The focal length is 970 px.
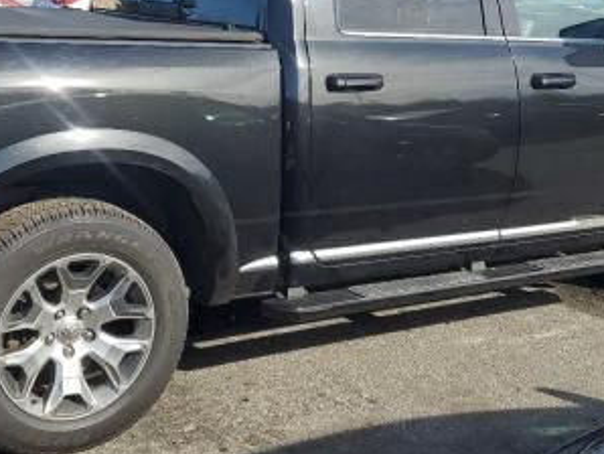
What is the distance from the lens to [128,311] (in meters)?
3.47

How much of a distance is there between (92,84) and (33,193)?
46 centimetres

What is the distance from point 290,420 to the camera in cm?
380

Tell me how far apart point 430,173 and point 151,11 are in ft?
5.14

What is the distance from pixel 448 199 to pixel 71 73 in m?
1.77

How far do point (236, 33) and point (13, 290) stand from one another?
51.5 inches

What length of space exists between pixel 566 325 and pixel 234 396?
75.4 inches

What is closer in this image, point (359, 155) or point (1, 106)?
point (1, 106)

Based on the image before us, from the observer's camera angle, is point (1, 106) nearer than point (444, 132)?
Yes

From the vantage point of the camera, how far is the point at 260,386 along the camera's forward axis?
4.09m

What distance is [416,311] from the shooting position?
5.05 meters

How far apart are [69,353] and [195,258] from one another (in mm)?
638

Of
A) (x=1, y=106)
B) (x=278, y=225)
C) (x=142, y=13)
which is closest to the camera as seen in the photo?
(x=1, y=106)

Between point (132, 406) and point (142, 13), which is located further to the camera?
point (142, 13)

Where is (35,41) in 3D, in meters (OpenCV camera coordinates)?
(-0.91, -0.63, 3.21)

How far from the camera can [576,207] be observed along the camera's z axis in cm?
468

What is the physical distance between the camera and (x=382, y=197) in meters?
4.00

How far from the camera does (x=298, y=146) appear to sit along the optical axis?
147 inches

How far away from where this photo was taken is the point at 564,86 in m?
4.43

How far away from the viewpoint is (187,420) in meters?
3.77

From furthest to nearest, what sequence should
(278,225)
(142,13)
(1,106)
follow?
1. (142,13)
2. (278,225)
3. (1,106)

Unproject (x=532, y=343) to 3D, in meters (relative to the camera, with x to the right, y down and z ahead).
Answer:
(1.08, 0.54, 4.73)

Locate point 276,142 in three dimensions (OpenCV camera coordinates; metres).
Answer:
(-0.10, -0.32, 3.70)
